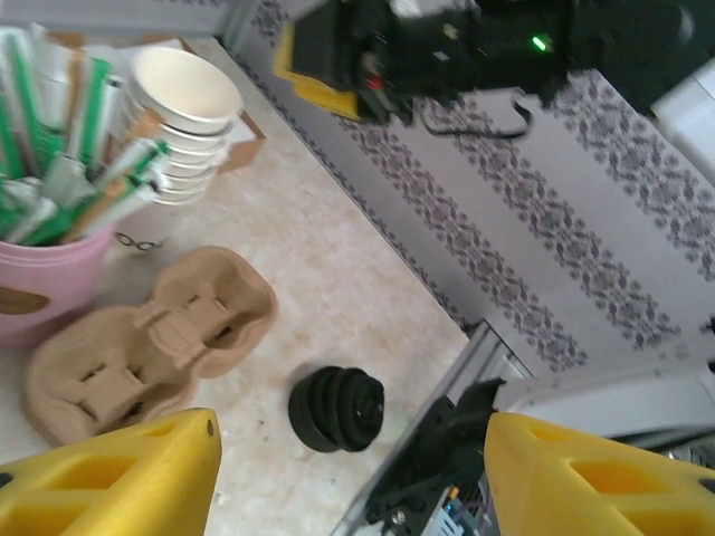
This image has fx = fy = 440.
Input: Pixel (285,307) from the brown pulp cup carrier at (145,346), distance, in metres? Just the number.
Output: 0.219
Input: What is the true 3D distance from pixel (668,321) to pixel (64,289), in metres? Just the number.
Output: 0.733
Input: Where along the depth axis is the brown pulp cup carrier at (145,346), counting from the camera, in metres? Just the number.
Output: 0.359
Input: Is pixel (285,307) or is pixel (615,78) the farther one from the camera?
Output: pixel (285,307)
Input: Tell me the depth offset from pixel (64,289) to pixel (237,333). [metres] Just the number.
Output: 0.078
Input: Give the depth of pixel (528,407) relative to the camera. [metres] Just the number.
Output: 0.417
